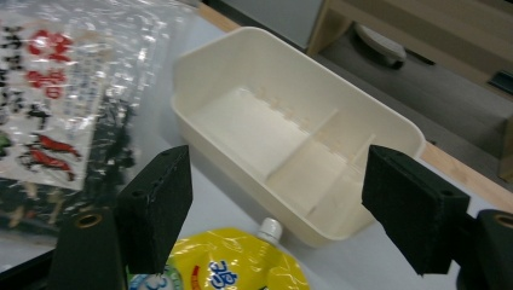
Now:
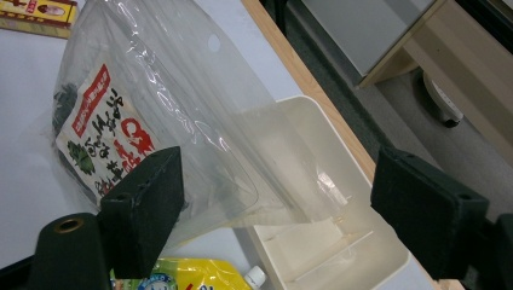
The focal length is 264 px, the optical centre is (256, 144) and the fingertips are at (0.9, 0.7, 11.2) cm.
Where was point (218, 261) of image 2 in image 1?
[220, 230]
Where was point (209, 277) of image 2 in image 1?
[216, 250]
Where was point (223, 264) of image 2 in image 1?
[226, 230]
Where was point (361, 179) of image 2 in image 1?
[346, 90]
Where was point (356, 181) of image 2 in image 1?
[340, 94]
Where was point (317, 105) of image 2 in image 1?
[267, 33]
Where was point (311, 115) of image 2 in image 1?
[264, 44]
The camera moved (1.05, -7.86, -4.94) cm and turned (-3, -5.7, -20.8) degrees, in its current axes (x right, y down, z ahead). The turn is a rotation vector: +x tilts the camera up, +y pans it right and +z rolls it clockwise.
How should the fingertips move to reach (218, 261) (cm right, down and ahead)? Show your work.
In image 1: (220, 230)
Lens distortion: small
Corrected for the turn = (220, 230) rotated by (3, 5.7, 20.8) degrees = (221, 201)
Parallax in y = 201 − 261 = -60 px
Pixels from centre = 201 − 144 = 57 px
Depth = (focal length × move down − pixels from centre × move ahead) / parallax = (264 × (-7.86) − 57 × (-4.94)) / (-60) = (-2075.04 − (-281.58)) / (-60) = -1793.46 / (-60) = 29.9 cm
Right of the camera = (x − centre x) × depth / focal length = (218 − 256) × 29.9 / 264 = -4.3 cm
Down from the camera = (y − centre y) × depth / focal length = (261 − 144) × 29.9 / 264 = 13.3 cm
Offset = (right, down, depth) − fingertips = (-4.3, 13.3, 29.9) − (0.9, 0.7, 11.2) = (-5.2, 12.6, 18.7) cm
Would closing now pinch that exact spot? no
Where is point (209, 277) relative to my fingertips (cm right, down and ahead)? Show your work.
In image 1: (216, 250)
Lens distortion: small
Corrected for the turn = (216, 250) rotated by (3, 5.7, 20.8) degrees = (211, 217)
Parallax in y = 217 − 277 = -60 px
Pixels from centre = 217 − 144 = 73 px
Depth = (focal length × move down − pixels from centre × move ahead) / parallax = (264 × (-7.86) − 73 × (-4.94)) / (-60) = (-2075.04 − (-360.62)) / (-60) = -1714.42 / (-60) = 28.6 cm
Right of the camera = (x − centre x) × depth / focal length = (209 − 256) × 28.6 / 264 = -5.1 cm
Down from the camera = (y − centre y) × depth / focal length = (277 − 144) × 28.6 / 264 = 14.4 cm
Offset = (right, down, depth) − fingertips = (-5.1, 14.4, 28.6) − (0.9, 0.7, 11.2) = (-6.0, 13.7, 17.4) cm
Would closing now pinch that exact spot? no
